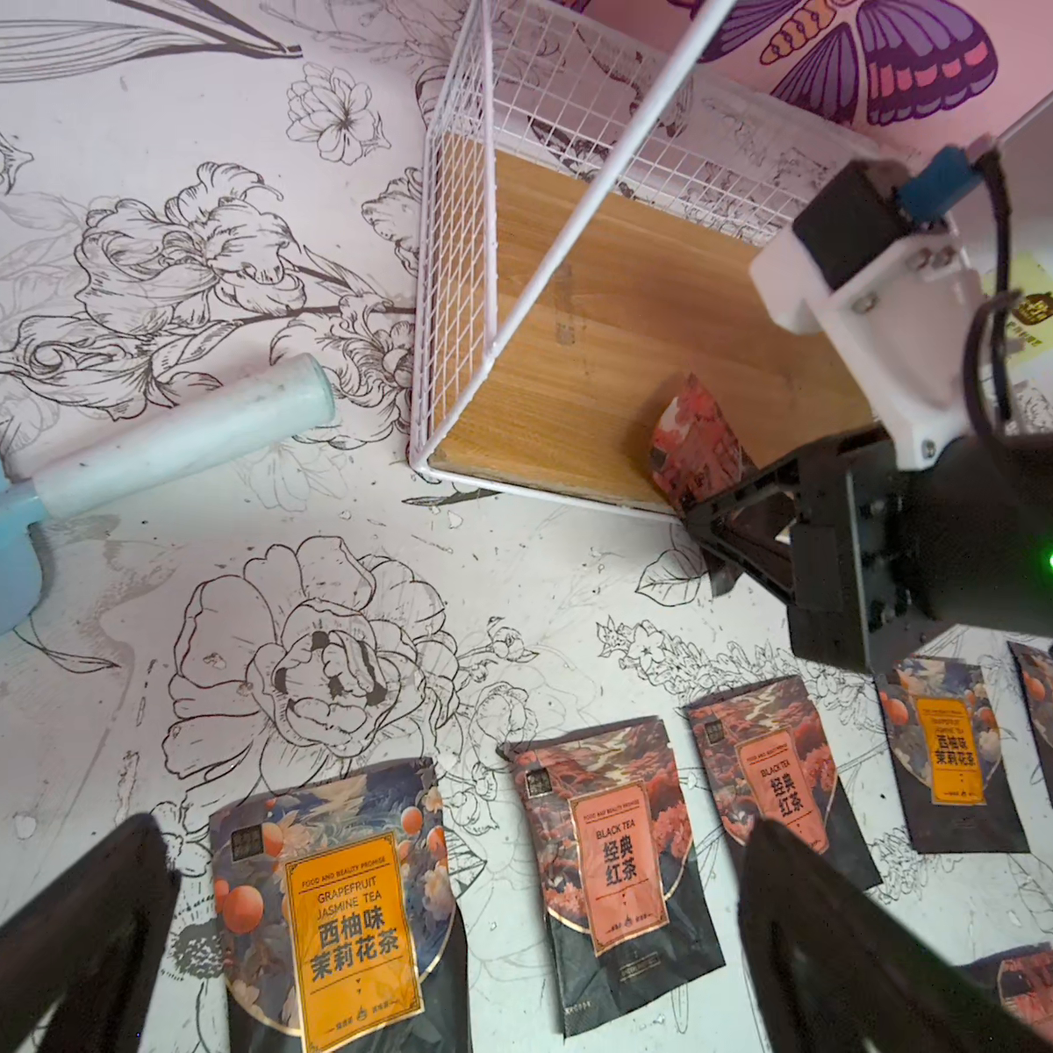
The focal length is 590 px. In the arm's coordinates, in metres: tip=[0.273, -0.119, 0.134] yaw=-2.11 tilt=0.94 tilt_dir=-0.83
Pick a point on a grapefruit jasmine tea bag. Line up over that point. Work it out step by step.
Grapefruit jasmine tea bag: at (350, 921)
Spot straight below the gripper: (330, 823)
Error right in the picture: about 0.008 m
Error up in the picture: about -0.027 m
Picture right, in the arm's axes = (cos(yaw), sin(yaw)) = (cos(-2.11), sin(-2.11)) = (-0.513, -0.858)
Picture up, in the arm's axes = (-sin(yaw), cos(yaw)) = (0.858, -0.513)
Move = error right * picture right + error up * picture up = 0.008 * (-0.513, -0.858) + (-0.027) * (0.858, -0.513) = (-0.027, 0.007) m
Goal = tip + move = (0.273, -0.119) + (-0.027, 0.007) = (0.246, -0.112) m
Distance to move = sqrt((-0.027)^2 + 0.007^2) = 0.028 m
Lined up before the move (within 0.02 m)? 0.028 >= 0.02, so no
